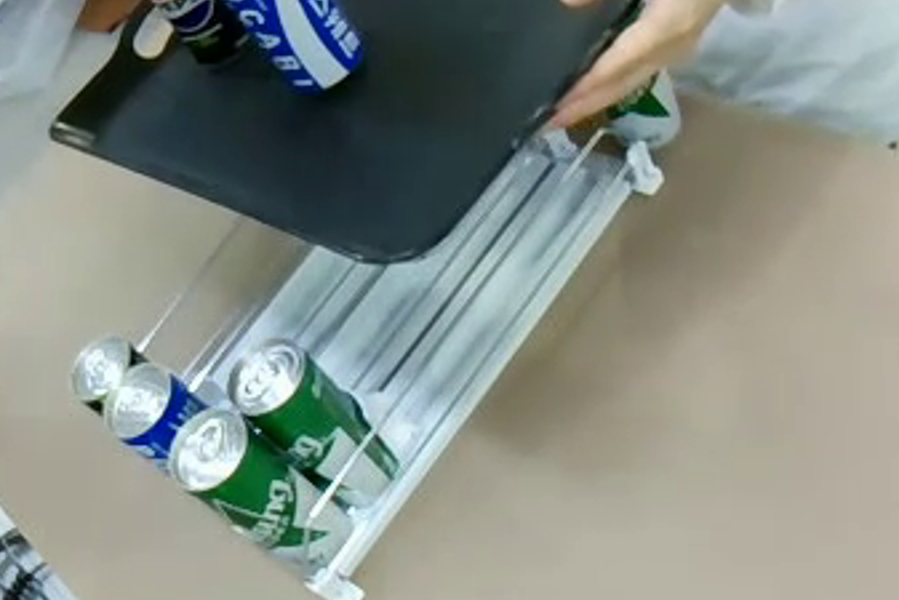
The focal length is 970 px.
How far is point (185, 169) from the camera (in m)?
0.601
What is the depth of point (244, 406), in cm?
53.4
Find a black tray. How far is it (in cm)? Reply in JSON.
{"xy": [369, 172], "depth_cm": 52.8}
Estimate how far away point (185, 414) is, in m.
0.583
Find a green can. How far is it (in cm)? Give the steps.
Position in the image: (278, 385)
Edge pixels: (287, 453), (343, 392)
Apparent size = √((343 - 287)² + (453 - 392)²) = 83 px
Actual size ≈ 4.9 cm
Distance from the camera = focal length × actual size / apparent size = 970 × 4.9 / 83 = 57.3 cm
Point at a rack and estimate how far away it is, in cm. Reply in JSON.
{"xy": [422, 334], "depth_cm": 68.9}
